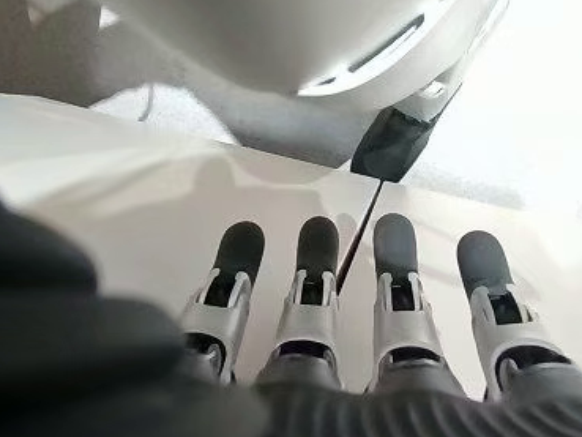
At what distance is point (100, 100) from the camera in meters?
0.589

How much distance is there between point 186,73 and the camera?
56.1 centimetres

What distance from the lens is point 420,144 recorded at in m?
0.504

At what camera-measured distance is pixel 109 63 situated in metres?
0.582

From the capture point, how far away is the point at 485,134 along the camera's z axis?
51.7 centimetres

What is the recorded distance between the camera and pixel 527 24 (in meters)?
0.495

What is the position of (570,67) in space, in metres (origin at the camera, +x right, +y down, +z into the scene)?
(0.301, -0.163, 0.491)

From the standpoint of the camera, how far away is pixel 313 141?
53.2 centimetres

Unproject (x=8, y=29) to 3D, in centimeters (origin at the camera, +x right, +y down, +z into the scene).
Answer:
(-34.6, -23.3, 60.9)

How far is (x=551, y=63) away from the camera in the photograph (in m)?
0.494

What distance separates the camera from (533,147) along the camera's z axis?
508 mm

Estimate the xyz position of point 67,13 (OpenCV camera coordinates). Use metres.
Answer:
(-0.267, -0.245, 0.588)
